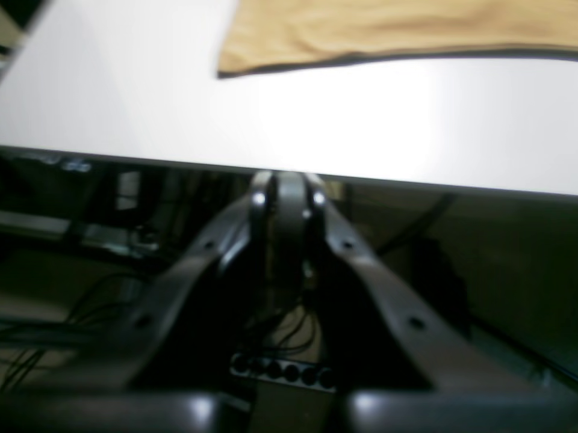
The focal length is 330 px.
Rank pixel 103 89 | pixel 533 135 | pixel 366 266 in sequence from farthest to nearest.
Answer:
pixel 103 89
pixel 533 135
pixel 366 266

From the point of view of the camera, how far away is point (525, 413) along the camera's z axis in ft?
0.13

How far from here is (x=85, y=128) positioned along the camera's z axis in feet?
0.91

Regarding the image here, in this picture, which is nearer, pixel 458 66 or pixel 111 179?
pixel 458 66

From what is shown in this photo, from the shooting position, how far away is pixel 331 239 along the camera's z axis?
87 millimetres

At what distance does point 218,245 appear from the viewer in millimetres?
85

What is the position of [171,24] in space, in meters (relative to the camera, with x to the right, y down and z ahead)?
(-0.116, -0.190, 0.320)

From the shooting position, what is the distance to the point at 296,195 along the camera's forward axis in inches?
3.91

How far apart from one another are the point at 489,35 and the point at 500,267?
2.733 feet

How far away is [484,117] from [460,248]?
821 millimetres

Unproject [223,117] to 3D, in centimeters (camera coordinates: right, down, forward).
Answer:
(-5.1, -7.7, 25.4)

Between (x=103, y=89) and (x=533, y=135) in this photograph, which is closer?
(x=533, y=135)

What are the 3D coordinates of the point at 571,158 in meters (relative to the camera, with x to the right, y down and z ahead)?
(0.164, -0.034, 0.192)

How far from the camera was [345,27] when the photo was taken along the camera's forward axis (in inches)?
10.65

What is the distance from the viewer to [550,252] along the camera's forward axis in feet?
2.92

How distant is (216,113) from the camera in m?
0.26

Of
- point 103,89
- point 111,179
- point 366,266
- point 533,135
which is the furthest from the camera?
point 111,179

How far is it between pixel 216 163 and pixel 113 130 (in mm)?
106

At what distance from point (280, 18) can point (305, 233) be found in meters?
0.26

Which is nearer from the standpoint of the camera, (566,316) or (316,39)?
(316,39)

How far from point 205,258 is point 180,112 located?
8.63 inches

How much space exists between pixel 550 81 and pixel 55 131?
1.256 feet

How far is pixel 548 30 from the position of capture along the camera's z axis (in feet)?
0.74
